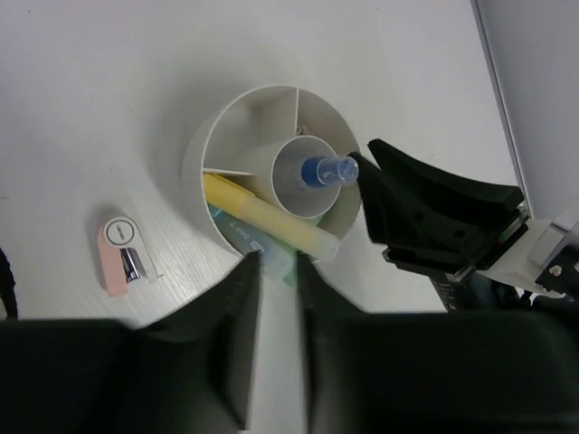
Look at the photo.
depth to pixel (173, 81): 321 millimetres
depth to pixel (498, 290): 255 millimetres
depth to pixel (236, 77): 350 millimetres
